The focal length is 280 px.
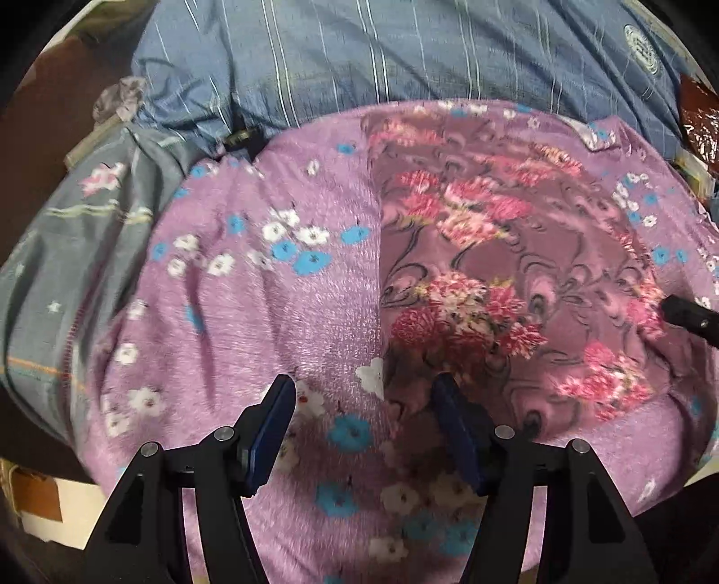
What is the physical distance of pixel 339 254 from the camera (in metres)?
0.208

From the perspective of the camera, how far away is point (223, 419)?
166 mm

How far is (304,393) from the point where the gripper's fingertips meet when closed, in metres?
0.047

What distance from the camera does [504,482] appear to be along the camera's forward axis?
0.055 metres

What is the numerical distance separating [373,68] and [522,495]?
49.6 cm

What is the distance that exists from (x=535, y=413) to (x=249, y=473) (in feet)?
0.399

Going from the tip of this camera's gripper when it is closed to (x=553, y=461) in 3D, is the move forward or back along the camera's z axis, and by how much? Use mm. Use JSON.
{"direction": "back", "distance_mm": 70}

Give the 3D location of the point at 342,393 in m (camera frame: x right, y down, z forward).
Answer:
(-0.011, 0.048, 0.153)

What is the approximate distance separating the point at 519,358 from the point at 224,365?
7.52 inches

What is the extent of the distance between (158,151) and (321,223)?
1.116 ft

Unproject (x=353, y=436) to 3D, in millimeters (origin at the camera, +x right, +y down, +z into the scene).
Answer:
(-5, 71, 143)

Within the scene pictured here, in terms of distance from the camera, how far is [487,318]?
0.135 m

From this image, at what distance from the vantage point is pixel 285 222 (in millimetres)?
239

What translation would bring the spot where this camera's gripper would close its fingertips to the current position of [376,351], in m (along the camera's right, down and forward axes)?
(0.009, -0.008, 0.036)

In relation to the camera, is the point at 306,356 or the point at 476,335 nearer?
the point at 476,335

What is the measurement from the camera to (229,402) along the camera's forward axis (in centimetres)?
17.2

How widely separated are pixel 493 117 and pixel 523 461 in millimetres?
449

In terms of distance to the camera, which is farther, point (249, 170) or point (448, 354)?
point (249, 170)

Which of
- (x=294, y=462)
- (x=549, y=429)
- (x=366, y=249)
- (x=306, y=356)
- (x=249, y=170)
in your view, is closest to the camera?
(x=549, y=429)

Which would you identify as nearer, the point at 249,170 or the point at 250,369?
the point at 250,369

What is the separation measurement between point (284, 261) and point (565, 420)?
0.219m

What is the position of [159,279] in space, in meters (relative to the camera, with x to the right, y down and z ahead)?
(-0.204, -0.028, 0.226)

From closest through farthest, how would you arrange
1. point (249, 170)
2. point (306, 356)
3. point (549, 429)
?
1. point (549, 429)
2. point (306, 356)
3. point (249, 170)

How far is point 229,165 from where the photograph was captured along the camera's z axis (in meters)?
0.321

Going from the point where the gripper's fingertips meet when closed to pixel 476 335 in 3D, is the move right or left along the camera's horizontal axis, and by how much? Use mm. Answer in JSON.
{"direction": "right", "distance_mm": 57}

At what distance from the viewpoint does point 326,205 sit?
23.7 cm

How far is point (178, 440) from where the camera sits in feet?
0.479
